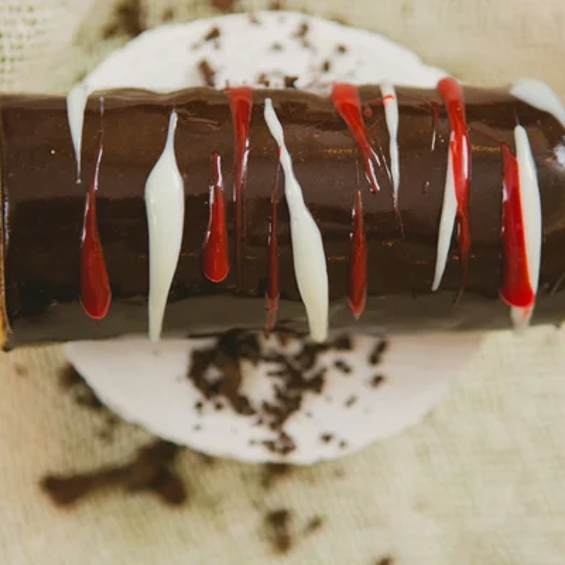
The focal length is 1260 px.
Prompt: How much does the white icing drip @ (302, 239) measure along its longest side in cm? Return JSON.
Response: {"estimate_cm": 9.0}

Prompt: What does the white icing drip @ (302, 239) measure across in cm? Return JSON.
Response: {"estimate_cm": 1.1}

